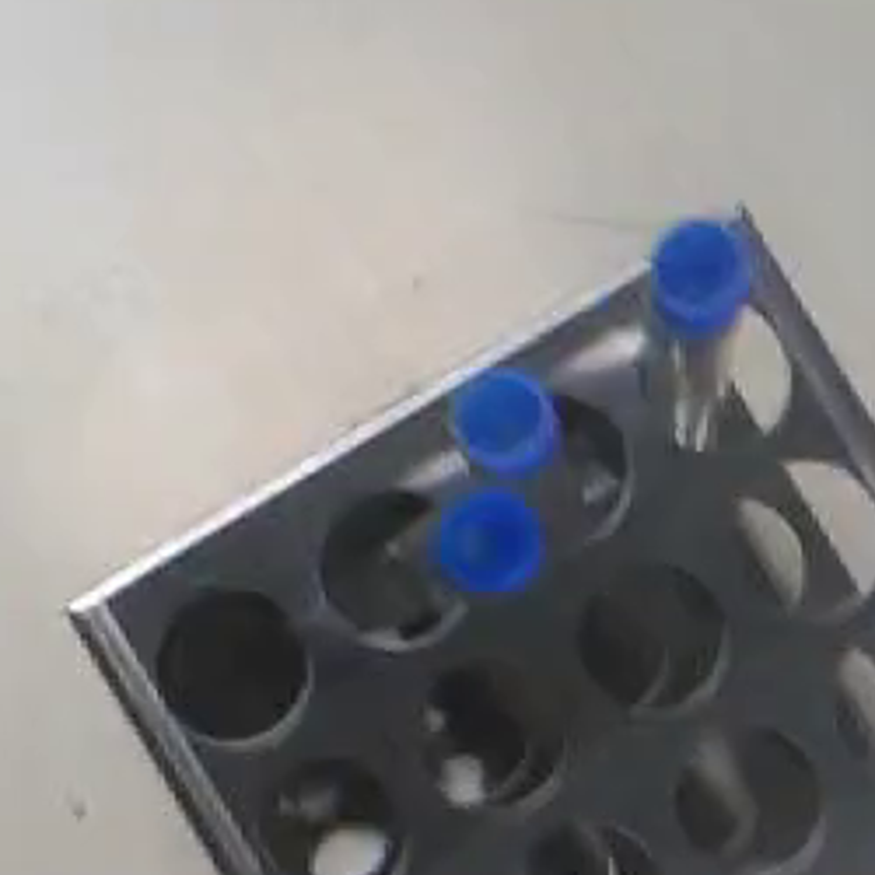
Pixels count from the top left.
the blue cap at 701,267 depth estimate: 20.6 cm
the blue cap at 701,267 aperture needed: 1.2 cm
